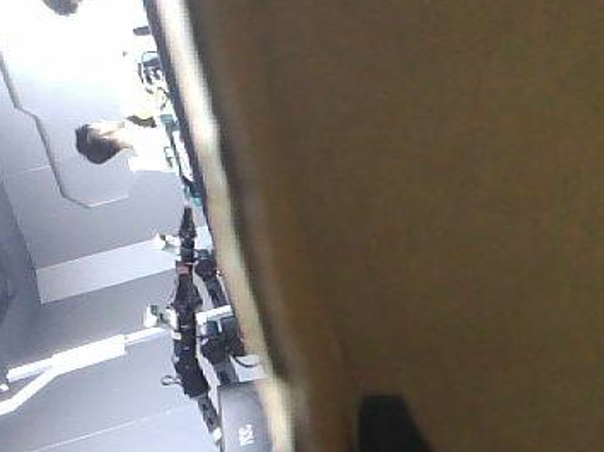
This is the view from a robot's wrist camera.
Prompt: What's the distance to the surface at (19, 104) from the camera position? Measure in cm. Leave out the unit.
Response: 532

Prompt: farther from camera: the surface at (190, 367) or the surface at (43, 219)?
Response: surface at (43, 219)

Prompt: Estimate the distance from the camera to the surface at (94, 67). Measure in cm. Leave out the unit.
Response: 538

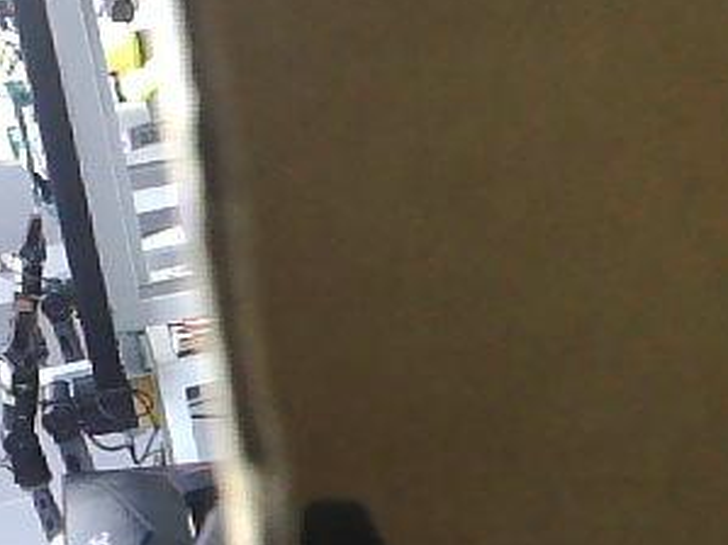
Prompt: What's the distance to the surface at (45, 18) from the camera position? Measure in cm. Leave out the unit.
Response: 189

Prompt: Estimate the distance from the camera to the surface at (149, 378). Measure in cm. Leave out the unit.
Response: 223

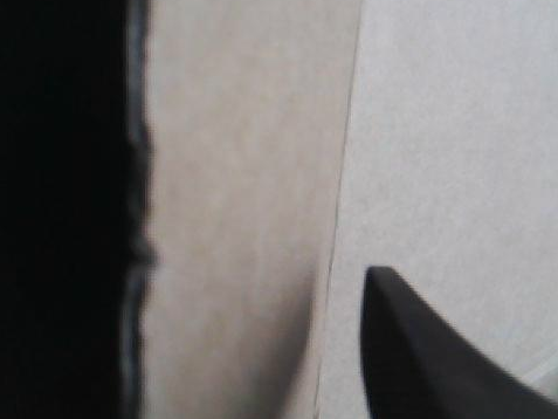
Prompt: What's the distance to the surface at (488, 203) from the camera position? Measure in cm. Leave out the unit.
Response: 22

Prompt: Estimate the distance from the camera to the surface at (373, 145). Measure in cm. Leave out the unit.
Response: 16

